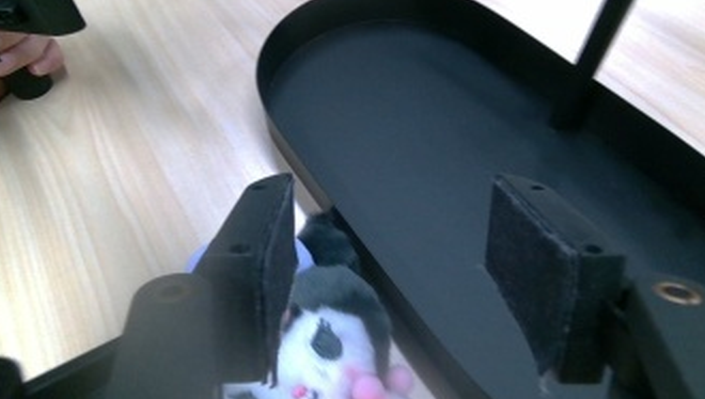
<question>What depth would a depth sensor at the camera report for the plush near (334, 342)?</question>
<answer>152 mm.</answer>
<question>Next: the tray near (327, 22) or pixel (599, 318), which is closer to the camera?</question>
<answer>Pixel (599, 318).</answer>
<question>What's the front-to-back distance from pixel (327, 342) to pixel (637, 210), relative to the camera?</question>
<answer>78 mm.</answer>
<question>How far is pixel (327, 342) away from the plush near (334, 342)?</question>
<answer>2 mm.</answer>
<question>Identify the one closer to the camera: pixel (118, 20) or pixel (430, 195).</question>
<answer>Pixel (430, 195).</answer>
